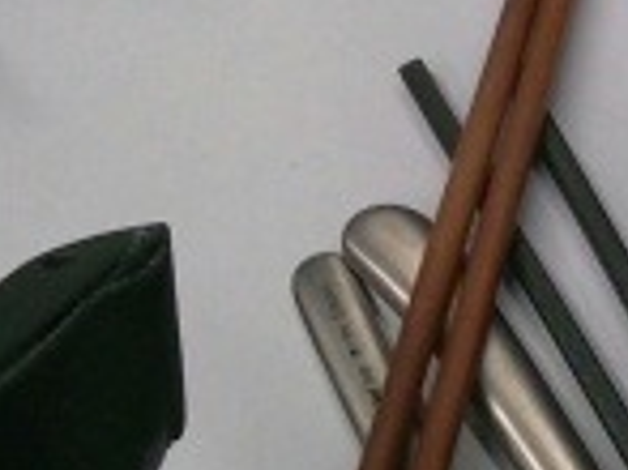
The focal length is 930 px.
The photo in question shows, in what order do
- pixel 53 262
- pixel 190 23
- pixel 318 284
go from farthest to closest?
1. pixel 190 23
2. pixel 318 284
3. pixel 53 262

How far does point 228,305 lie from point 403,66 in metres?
0.067

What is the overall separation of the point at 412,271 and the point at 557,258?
29 mm

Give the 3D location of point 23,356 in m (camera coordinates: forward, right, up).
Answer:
(0.071, -0.019, -0.008)

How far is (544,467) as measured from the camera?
15.5cm

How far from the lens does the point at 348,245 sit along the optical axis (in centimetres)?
19.2

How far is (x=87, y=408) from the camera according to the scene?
77 mm

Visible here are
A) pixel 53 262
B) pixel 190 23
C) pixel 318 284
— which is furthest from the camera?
pixel 190 23

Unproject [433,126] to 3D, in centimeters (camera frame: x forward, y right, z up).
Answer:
(20.5, 2.7, 2.4)

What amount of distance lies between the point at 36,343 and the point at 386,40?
0.169 meters

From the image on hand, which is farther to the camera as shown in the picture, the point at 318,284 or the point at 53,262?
the point at 318,284

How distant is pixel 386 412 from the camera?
0.161 metres

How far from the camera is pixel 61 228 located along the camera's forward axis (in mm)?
224

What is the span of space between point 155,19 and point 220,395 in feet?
0.376

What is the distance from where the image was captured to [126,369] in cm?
8.2

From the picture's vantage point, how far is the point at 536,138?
18.8 centimetres

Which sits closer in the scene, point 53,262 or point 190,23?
point 53,262

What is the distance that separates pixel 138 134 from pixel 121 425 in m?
0.159

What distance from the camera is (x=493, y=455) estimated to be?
16.2 cm

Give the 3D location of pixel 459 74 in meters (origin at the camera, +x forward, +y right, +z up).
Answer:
(0.215, 0.034, 0.038)

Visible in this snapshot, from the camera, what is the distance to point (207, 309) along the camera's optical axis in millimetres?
199

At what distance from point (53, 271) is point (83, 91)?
0.568ft
